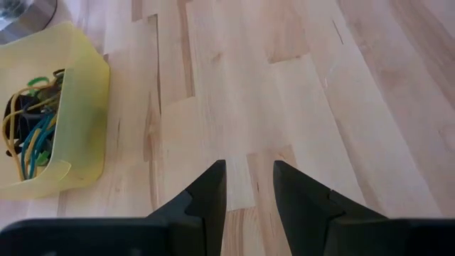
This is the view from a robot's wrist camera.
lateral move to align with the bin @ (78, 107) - left by 17 cm
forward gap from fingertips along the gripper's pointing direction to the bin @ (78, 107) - 13 cm
